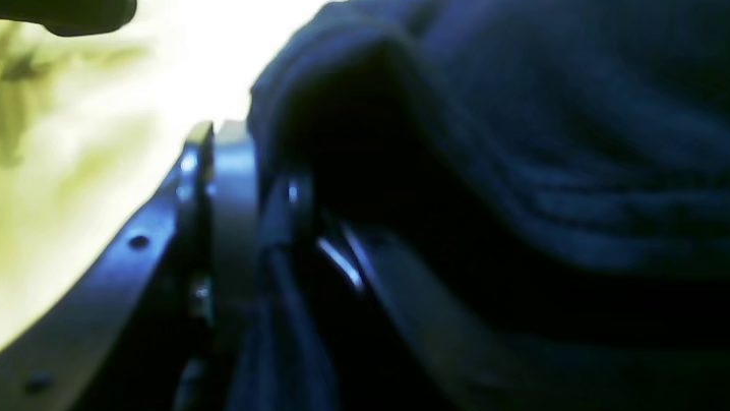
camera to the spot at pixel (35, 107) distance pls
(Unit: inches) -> 10.4 in
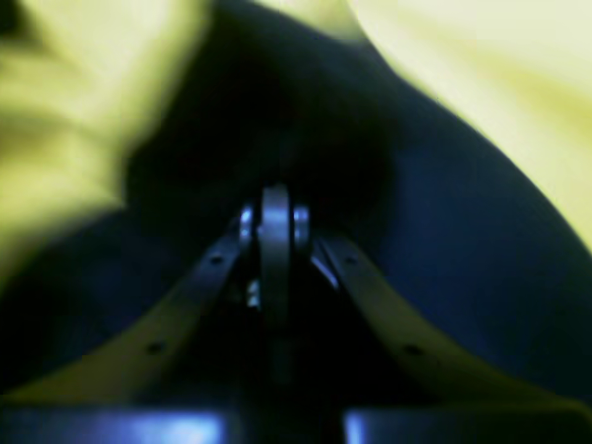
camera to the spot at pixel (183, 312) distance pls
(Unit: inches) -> 2.5 in
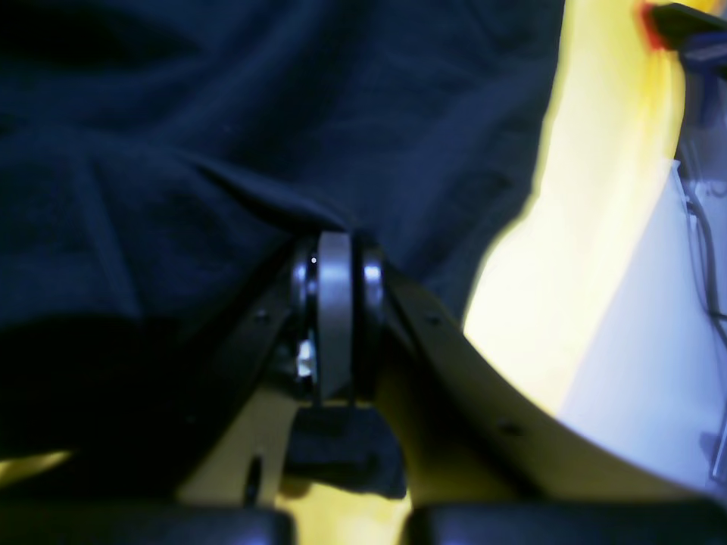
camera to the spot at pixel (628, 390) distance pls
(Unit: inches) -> 18.1 in
